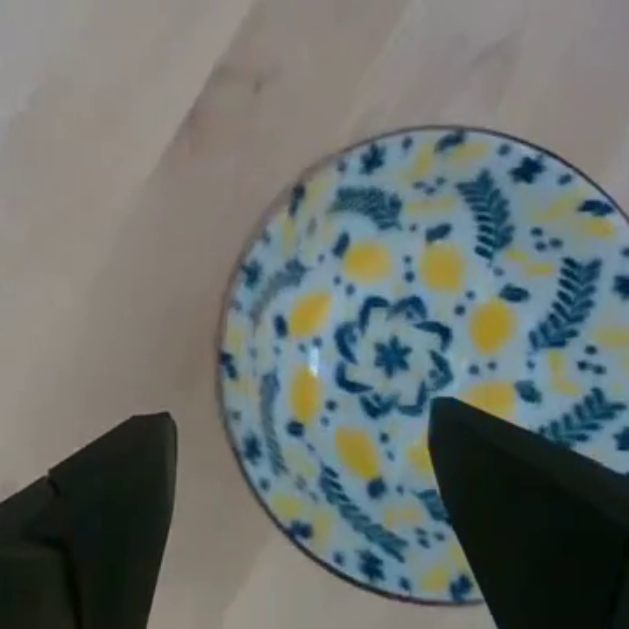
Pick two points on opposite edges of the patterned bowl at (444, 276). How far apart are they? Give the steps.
Real span ≈ 12.3 cm
Edge pixels: (252, 485), (625, 216)
Apparent span = √((625 - 252)² + (485 - 216)²) = 460 px
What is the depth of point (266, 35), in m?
0.196
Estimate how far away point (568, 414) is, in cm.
17.0
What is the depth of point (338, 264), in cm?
18.3
